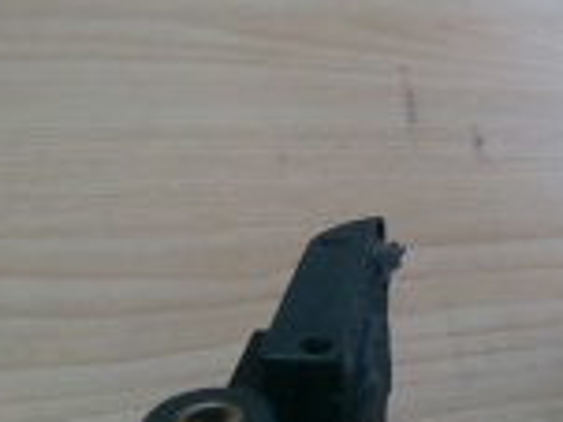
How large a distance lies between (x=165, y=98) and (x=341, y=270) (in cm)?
19.0

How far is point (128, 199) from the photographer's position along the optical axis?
0.241 meters

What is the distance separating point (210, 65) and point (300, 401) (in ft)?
0.722

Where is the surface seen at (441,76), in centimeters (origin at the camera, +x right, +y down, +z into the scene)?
(5.7, -4.7, 28.1)

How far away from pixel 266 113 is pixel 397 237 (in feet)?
0.210

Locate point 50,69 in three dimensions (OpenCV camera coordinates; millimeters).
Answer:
(-72, -45, 279)

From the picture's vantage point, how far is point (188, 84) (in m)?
0.275

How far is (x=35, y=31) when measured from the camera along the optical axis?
0.959 ft

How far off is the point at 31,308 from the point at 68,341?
0.047 feet

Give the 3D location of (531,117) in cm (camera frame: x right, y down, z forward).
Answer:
(8.5, -3.2, 26.6)

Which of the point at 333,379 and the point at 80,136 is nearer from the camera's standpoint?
the point at 333,379

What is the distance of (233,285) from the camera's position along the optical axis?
0.220m

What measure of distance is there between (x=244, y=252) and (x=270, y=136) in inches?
1.85

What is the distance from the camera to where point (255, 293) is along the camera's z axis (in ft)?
0.717

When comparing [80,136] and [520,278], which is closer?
[520,278]

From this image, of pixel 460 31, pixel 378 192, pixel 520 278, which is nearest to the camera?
pixel 520 278

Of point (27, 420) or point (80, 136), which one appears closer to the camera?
point (27, 420)

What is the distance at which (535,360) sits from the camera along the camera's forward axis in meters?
0.202

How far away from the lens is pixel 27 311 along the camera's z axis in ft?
0.707

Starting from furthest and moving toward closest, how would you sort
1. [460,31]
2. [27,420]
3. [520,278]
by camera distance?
[460,31]
[520,278]
[27,420]

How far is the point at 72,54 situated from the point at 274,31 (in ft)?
0.220

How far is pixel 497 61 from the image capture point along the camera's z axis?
0.286m

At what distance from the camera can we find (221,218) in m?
0.236
